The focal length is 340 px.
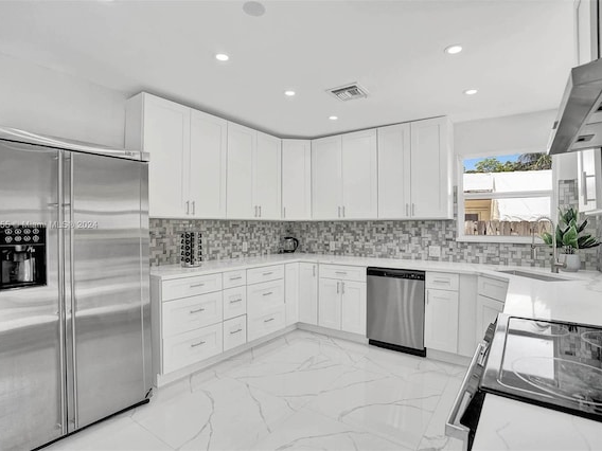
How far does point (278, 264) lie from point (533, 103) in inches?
119

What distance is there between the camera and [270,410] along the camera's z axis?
238 centimetres

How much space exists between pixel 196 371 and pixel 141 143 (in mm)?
2041

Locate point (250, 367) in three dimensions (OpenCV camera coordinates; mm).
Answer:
(-465, 1317, 3097)

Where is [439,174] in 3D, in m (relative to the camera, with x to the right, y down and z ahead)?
(1.47, -0.55, 3.56)

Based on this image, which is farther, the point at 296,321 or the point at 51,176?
the point at 296,321

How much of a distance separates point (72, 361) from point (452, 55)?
319cm

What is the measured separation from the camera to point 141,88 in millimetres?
2846

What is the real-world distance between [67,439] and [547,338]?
2.62 m

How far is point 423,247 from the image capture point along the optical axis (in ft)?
13.1

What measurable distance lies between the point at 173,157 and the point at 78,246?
46.9 inches

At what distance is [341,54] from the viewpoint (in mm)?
2317

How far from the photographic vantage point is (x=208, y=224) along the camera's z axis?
12.5 ft

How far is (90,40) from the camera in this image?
7.07 feet

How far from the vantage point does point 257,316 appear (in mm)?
3549

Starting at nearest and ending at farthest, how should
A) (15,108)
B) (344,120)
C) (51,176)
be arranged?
(51,176)
(15,108)
(344,120)

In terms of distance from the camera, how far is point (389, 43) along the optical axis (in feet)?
7.16

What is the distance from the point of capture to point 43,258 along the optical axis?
78.7 inches

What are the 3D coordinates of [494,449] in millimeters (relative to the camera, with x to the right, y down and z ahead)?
(332, 384, 575)

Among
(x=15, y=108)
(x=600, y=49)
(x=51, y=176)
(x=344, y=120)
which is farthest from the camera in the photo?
(x=344, y=120)

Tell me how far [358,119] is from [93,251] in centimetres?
284

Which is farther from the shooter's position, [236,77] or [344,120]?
[344,120]
